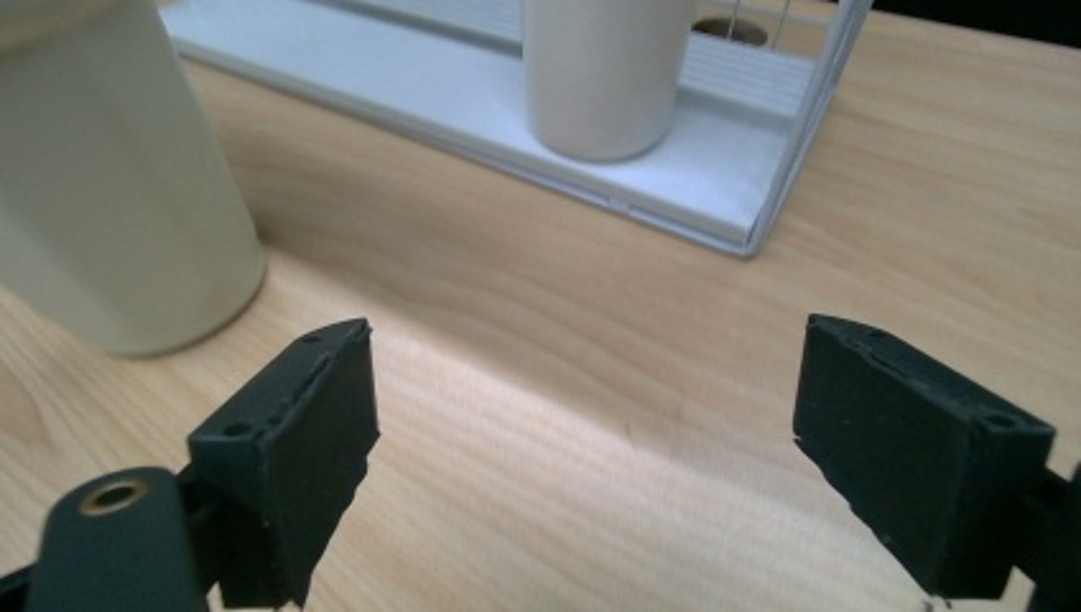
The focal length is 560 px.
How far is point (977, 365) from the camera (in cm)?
19.3
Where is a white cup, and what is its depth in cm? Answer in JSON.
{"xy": [605, 44], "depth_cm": 20.0}
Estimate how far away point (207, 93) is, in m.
0.309
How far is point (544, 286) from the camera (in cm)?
21.8
